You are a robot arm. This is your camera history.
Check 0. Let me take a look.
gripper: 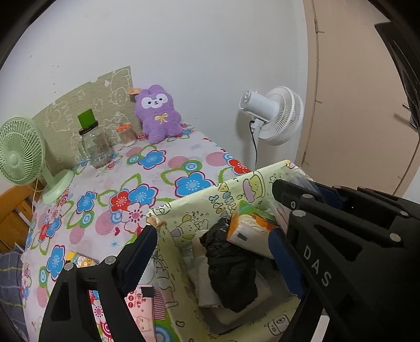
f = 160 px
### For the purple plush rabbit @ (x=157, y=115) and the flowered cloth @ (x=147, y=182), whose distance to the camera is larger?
The more distant is the purple plush rabbit.

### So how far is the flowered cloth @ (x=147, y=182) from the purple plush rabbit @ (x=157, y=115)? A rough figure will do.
Straight line: 0.24m.

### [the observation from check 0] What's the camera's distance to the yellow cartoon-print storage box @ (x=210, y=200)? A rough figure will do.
0.18m.

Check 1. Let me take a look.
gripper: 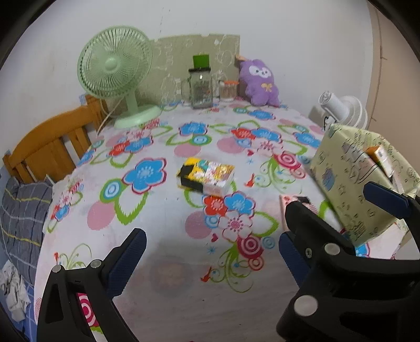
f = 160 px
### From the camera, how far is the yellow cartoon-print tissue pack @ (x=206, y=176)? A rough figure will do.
I'd estimate 0.22m.

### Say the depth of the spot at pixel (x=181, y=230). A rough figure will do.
Approximately 0.18m.

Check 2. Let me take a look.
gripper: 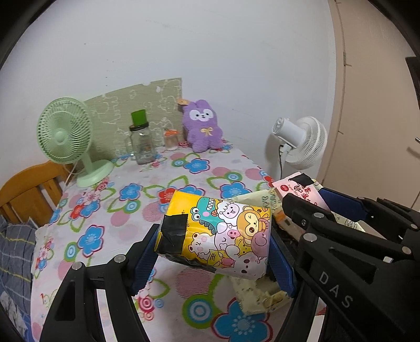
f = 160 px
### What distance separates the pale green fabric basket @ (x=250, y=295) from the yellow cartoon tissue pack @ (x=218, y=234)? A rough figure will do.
Straight line: 0.08m.

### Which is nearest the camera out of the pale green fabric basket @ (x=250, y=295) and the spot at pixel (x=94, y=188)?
I'd say the pale green fabric basket @ (x=250, y=295).

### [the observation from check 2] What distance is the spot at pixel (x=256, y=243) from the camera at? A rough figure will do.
About 0.09m.

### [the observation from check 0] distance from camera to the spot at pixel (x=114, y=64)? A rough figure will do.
It's about 0.37m away.

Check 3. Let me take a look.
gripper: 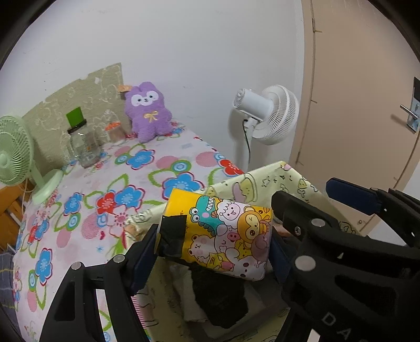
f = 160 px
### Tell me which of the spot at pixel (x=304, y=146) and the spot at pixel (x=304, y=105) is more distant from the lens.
The spot at pixel (x=304, y=146) is further away.

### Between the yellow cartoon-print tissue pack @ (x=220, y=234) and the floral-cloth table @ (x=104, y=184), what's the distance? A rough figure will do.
Around 0.35m.

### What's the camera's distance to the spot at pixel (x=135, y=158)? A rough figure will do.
I'd estimate 0.40m.

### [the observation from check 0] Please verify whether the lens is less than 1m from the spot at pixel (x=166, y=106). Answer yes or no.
yes

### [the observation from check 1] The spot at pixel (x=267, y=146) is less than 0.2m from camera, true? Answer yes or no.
no

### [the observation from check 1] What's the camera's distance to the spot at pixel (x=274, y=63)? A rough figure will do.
The depth is 0.52m.

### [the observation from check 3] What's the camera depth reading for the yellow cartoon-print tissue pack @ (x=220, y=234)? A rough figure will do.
Its depth is about 0.10m.

